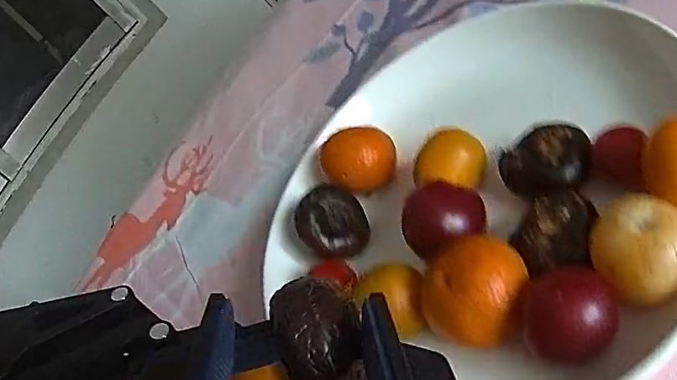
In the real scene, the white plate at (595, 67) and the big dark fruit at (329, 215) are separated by 17.1 cm, point to point.
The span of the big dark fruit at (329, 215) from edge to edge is 4.4 cm.
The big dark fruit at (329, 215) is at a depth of 28.2 cm.
